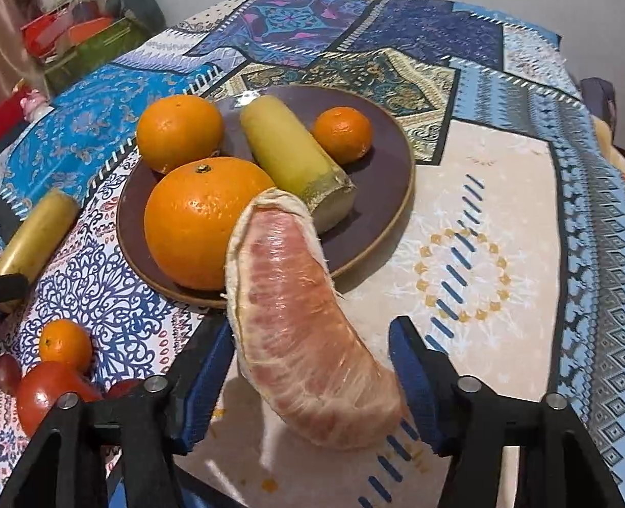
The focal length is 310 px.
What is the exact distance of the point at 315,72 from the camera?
300 mm

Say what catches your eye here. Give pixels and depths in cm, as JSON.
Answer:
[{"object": "pomelo wedge", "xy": [303, 326], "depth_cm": 10.3}]

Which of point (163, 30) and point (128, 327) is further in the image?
point (163, 30)

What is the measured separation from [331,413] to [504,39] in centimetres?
47.4

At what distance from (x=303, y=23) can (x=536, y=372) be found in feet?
1.597

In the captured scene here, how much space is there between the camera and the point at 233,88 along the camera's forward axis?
0.290 metres

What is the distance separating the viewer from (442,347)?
0.133m

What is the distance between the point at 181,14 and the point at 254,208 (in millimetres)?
1593

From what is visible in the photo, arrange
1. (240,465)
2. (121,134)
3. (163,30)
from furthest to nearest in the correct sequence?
1. (163,30)
2. (121,134)
3. (240,465)

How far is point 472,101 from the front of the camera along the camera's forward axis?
25.1 centimetres

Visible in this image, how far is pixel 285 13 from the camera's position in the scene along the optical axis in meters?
0.382

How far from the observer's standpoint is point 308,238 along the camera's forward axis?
111 millimetres

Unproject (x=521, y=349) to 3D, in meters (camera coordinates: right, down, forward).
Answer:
(0.102, 0.047, 0.125)

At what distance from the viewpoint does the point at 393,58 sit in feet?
0.940

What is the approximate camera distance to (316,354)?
10.2 cm

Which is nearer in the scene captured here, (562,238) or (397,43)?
(562,238)

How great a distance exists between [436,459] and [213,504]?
0.095m

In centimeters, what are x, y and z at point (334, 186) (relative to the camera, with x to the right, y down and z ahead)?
(1.0, -3.1, 14.3)
